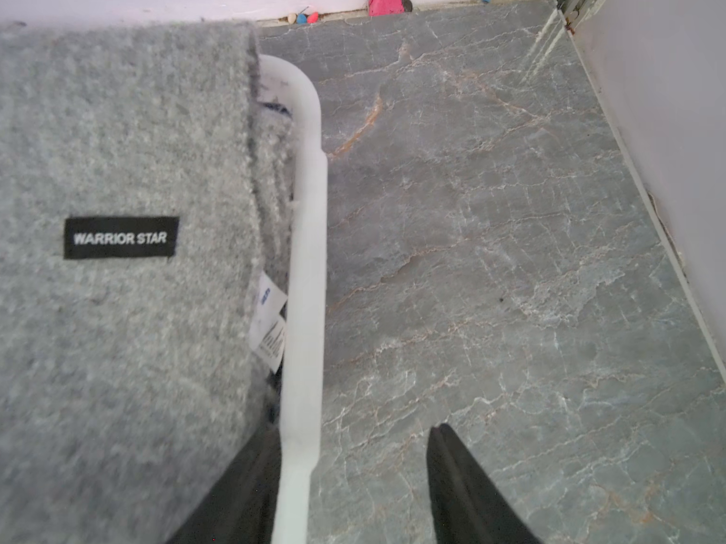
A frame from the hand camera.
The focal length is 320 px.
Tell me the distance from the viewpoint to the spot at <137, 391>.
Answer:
The spot at <137, 391> has a depth from the camera of 121 millimeters.
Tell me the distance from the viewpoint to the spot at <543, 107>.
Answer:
The spot at <543, 107> has a depth from the camera of 322 millimeters.
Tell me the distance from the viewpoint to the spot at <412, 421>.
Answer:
The spot at <412, 421> has a depth from the camera of 237 millimeters.
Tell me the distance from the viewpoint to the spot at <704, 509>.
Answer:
The spot at <704, 509> has a depth from the camera of 238 millimeters.
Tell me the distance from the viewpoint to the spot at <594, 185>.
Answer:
The spot at <594, 185> has a depth from the camera of 303 millimeters.
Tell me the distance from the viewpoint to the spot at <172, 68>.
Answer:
The spot at <172, 68> has a depth from the camera of 128 millimeters.
